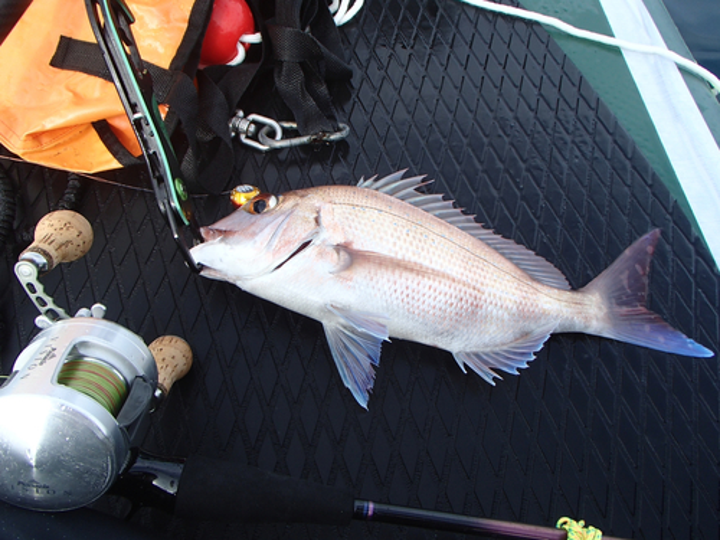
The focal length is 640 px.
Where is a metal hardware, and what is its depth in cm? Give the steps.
Position in the image: (277, 133)
Opposite edges: (231, 128), (344, 137)
Size in pixels = sqrt((344 - 231)^2 + (137 - 128)^2) = 113 px
Physical size ≈ 7.7 cm
Distance from the camera = focal length * physical size / size in pixels = 640 * 7.7 / 113 = 43.6 cm
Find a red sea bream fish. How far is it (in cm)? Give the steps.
Position in the image: (421, 280)
Opposite edges: (192, 249), (710, 353)
Size in pixels = sqrt((710 - 192)^2 + (353 - 249)^2) = 528 px
Physical size ≈ 30.5 cm
Distance from the camera = focal length * physical size / size in pixels = 640 * 30.5 / 528 = 37.0 cm
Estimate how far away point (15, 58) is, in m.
0.368
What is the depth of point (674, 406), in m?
0.381
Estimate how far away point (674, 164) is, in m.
0.464
